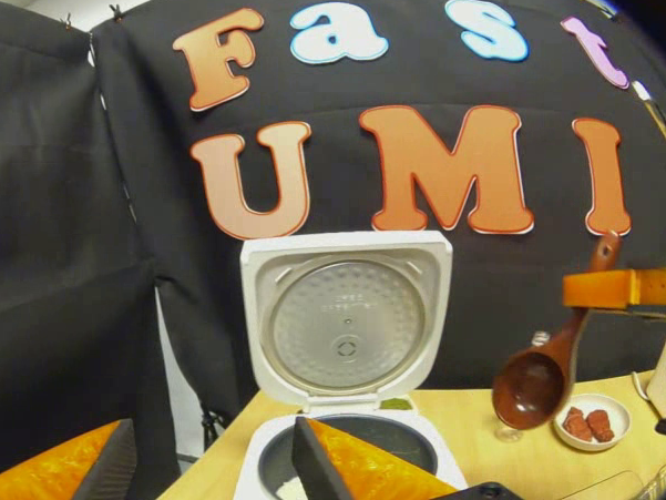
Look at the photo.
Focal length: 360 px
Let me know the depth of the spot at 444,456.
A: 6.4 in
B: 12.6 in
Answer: B: 12.6 in
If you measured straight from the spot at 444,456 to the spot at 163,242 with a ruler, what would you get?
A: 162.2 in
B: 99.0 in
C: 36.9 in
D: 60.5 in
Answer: C: 36.9 in
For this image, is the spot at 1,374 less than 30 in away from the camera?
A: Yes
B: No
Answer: A: Yes
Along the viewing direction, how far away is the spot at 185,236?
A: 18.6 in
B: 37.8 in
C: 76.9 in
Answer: B: 37.8 in
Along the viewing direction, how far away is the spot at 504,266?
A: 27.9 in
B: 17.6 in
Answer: A: 27.9 in
